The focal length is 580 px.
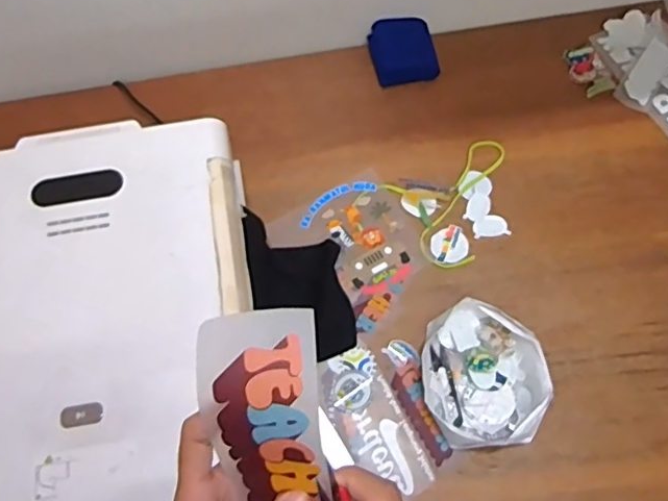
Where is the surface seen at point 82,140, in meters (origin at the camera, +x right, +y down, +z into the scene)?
(-0.351, -0.154, 0.799)

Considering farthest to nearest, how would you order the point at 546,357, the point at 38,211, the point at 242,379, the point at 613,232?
1. the point at 613,232
2. the point at 546,357
3. the point at 38,211
4. the point at 242,379

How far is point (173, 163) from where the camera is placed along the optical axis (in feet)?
2.531

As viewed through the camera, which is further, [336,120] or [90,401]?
[336,120]

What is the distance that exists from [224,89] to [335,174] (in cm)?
26.8

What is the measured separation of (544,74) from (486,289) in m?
0.430

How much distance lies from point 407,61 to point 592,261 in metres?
0.456

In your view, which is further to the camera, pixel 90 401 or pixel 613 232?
pixel 613 232

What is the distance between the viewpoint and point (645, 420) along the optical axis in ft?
2.695

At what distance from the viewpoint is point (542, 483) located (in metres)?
0.788

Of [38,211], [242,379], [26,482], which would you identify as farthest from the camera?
[38,211]

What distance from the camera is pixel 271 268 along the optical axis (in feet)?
2.950

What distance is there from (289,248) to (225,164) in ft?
0.596

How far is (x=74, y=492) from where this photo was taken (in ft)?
2.047

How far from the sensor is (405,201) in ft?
3.131

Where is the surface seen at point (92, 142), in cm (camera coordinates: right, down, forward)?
(-33.7, -15.1, 79.6)

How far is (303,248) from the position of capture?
0.917 metres

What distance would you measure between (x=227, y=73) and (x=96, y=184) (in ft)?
1.333

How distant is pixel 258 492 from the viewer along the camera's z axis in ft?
1.049

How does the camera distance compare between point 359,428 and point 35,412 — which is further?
point 359,428

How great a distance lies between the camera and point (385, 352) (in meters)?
0.856

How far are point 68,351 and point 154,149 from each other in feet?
0.952

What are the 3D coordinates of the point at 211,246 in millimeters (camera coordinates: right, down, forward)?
(-157, -5, 733)
